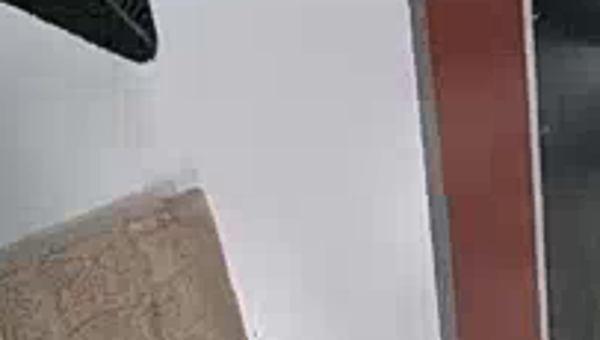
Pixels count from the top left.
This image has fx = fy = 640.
Tell me if pixel 495,285 is beyond 200 cm from the camera.
=> yes
Work out how far pixel 45,78 is from the camera's viewpoint. Answer in centimeters.
=> 22.9 cm
Depth estimate for pixel 335,137, please. Answer in centimeters.
=> 34.2 cm
For this image, is the camera closer to pixel 568,164 or not, when compared with pixel 39,208?
=> no
Of pixel 480,226 and pixel 308,93, which lies nearer to the camera?
=> pixel 308,93
Next, the distance between pixel 480,226 and pixel 39,208. Answer in centimeters.
=> 232.0 cm
